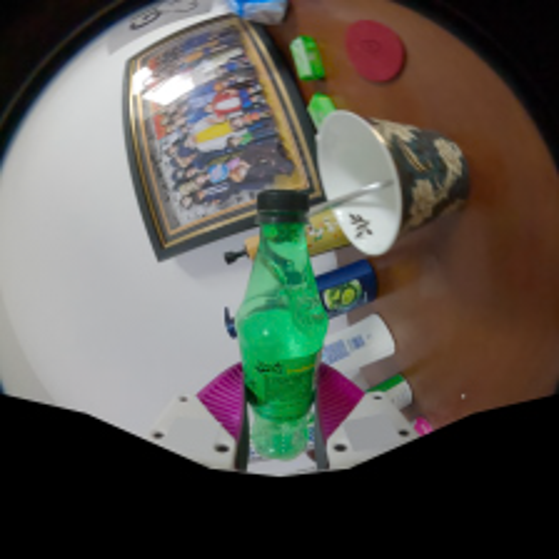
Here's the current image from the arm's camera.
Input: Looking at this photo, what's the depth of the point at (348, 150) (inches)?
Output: approx. 5.4 inches
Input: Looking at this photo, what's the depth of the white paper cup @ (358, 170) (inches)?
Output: approx. 5.9 inches
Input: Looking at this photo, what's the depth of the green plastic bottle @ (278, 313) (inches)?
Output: approx. 3.7 inches
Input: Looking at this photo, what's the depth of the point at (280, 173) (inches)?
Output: approx. 13.4 inches
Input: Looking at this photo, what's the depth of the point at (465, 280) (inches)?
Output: approx. 5.4 inches
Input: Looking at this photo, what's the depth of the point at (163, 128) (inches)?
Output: approx. 12.0 inches
